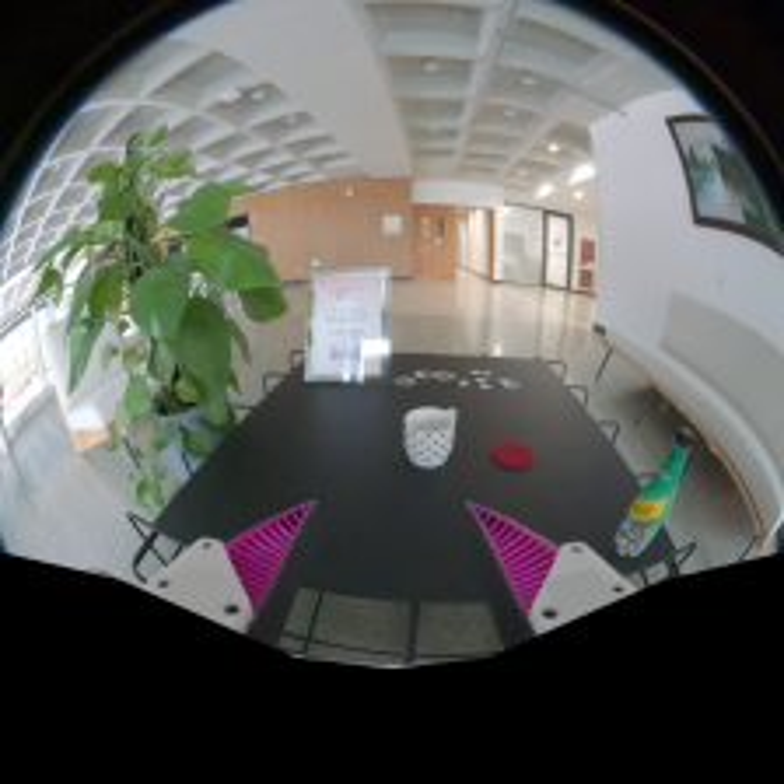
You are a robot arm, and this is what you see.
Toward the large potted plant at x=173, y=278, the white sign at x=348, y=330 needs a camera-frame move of 29.5 centimetres to the left, 4.3 centimetres up and 42.2 centimetres back.
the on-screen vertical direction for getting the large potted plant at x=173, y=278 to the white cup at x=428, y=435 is down
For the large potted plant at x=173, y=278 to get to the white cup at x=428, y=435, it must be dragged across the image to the right.
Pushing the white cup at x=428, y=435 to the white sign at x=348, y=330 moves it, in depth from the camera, farther
